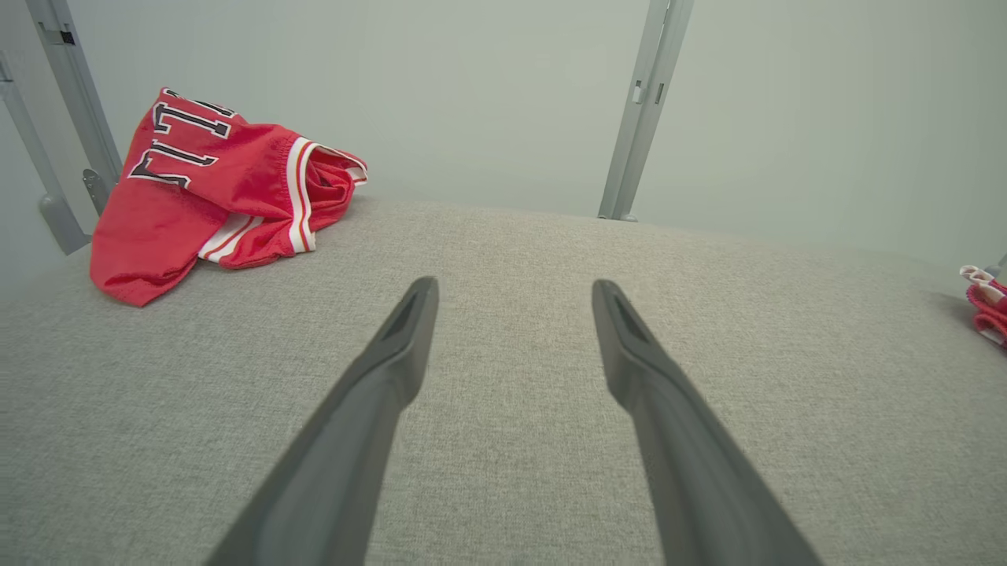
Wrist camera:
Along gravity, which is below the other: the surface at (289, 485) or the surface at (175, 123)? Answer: It's the surface at (175, 123).
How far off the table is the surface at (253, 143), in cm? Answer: It's 7 cm up.
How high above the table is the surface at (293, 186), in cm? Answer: Its height is 4 cm.
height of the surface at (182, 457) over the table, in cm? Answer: It's 0 cm up.
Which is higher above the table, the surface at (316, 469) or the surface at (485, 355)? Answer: The surface at (316, 469) is higher.
